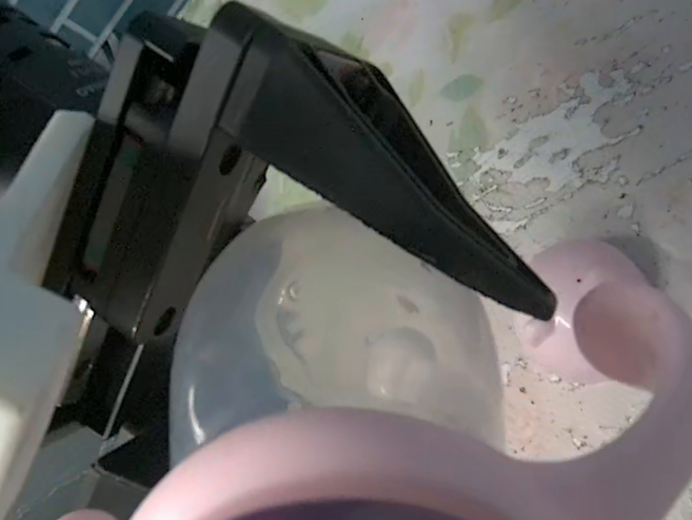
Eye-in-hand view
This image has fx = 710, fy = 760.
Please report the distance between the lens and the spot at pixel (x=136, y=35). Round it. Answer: About 6 inches
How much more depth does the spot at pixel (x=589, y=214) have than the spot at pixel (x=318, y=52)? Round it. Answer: About 10 inches
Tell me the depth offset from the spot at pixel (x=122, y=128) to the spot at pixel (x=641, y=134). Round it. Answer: About 10 inches
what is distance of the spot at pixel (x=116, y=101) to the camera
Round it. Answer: About 6 inches
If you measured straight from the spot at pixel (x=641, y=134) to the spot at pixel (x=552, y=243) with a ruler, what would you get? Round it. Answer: About 3 inches
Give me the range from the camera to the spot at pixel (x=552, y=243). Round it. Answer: About 16 inches
